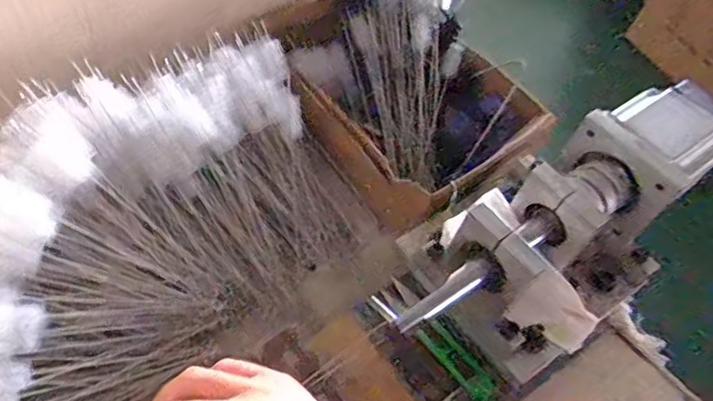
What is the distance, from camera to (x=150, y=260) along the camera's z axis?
0.47 meters

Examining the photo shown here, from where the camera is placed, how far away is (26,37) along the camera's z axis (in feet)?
1.57

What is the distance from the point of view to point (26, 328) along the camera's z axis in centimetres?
37.7

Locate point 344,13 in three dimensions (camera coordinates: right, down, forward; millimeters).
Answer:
(-15, -209, 660)

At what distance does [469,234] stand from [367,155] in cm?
15.8

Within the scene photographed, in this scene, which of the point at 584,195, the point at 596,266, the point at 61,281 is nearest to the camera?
the point at 61,281

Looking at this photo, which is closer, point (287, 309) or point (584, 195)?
point (584, 195)

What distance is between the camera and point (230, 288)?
51.6 cm

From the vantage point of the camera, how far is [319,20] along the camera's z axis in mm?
666

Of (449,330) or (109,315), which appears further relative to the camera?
(449,330)

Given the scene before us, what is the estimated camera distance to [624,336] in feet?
1.96

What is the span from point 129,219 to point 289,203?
0.15 meters

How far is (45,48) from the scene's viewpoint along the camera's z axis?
1.626 ft

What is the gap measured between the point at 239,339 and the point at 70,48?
0.989ft

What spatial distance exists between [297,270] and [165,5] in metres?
0.29

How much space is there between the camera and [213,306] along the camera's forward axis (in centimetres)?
50.1

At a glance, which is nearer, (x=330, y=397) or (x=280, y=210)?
(x=330, y=397)

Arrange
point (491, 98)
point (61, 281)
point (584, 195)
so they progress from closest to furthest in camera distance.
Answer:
1. point (61, 281)
2. point (584, 195)
3. point (491, 98)

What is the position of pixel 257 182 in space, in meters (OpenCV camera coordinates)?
(-0.091, -0.016, 0.540)

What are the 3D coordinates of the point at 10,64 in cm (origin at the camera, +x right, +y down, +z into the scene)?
(-30.0, -11.8, 48.5)

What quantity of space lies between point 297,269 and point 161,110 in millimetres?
191

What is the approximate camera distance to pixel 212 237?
51.2cm

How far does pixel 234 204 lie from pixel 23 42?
0.23 metres
